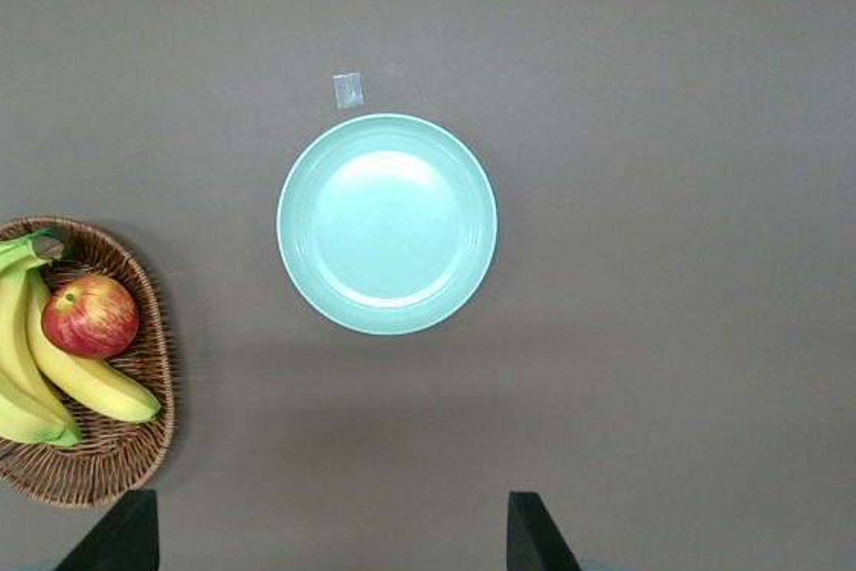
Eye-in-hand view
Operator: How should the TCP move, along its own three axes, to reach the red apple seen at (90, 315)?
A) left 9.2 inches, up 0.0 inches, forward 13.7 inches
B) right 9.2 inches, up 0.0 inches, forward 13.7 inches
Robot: A
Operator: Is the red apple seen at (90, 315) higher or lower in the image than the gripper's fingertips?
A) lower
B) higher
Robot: B
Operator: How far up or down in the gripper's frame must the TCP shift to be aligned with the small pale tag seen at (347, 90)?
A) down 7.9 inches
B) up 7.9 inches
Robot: B
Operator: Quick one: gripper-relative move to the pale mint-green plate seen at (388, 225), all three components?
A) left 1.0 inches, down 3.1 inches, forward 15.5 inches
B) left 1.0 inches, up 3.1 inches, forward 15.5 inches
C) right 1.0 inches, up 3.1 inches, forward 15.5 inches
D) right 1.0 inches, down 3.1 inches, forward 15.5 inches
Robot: C
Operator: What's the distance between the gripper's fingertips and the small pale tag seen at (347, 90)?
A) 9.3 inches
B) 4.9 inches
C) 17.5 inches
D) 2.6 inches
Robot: C
